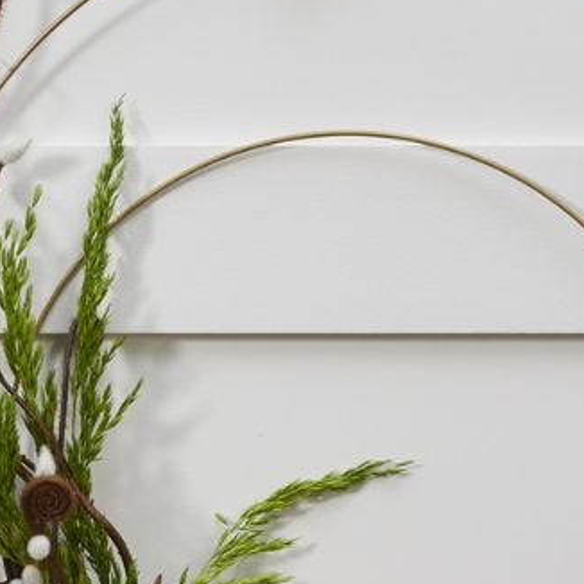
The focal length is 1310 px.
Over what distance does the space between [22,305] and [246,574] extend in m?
0.18

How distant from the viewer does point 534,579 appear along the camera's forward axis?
67cm

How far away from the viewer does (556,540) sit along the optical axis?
67 centimetres

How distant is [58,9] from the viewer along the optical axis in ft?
2.29

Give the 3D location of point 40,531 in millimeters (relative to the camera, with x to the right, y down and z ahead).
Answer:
(-121, 115, 624)

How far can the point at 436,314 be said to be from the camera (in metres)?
0.68

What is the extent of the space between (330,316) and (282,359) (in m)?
0.03

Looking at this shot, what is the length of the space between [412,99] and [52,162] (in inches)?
7.4

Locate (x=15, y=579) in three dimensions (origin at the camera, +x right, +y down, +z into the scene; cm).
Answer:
(-13, 14, 63)

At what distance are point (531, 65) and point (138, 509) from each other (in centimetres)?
31

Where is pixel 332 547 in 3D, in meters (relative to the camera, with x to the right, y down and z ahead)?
(0.02, 0.13, 0.68)

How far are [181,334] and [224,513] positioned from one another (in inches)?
3.8

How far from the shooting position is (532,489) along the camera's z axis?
676mm

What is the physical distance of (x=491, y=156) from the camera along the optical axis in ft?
2.23

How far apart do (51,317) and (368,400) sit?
170mm

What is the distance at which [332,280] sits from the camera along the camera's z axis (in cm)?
68

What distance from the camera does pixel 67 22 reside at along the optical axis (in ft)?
2.28

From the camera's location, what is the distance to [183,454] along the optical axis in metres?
0.68
